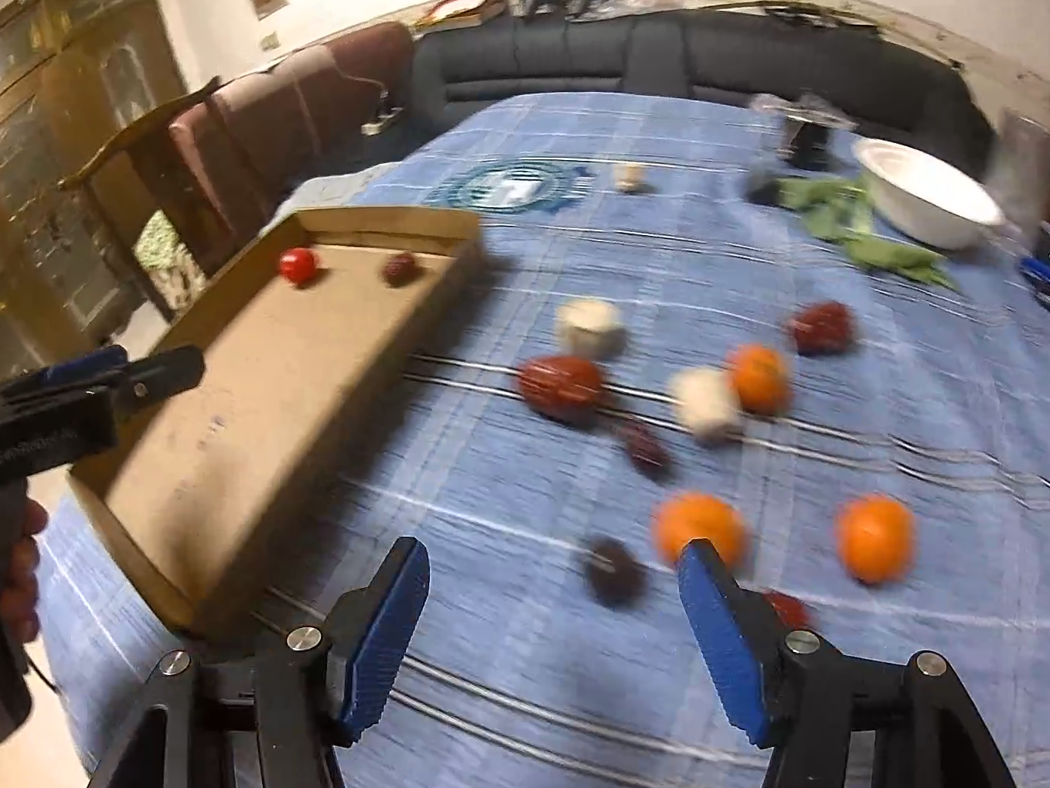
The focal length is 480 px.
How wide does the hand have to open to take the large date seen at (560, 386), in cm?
4.4cm.
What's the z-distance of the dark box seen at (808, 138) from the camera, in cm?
35.3cm.
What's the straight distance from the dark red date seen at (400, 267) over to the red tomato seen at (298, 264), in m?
0.090m.
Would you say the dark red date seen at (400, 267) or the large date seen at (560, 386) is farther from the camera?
The dark red date.
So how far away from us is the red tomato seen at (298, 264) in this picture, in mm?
312mm.
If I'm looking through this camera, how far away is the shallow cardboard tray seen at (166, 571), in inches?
7.5in.
